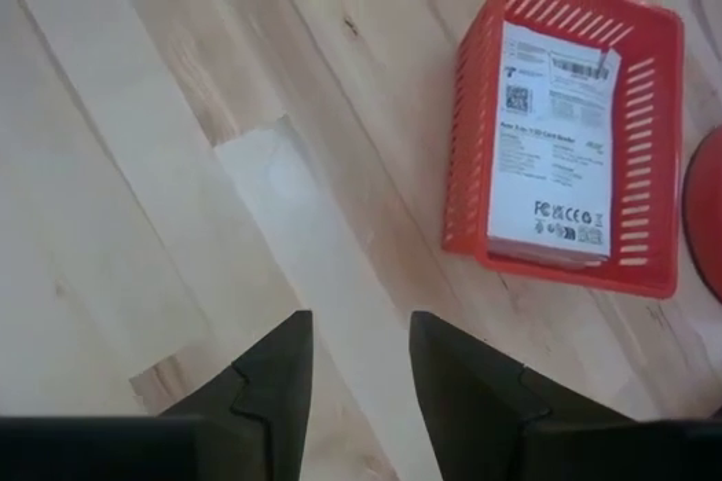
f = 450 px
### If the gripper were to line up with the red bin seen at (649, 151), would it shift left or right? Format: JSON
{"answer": "right"}

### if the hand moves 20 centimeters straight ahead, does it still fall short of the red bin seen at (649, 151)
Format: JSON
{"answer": false}

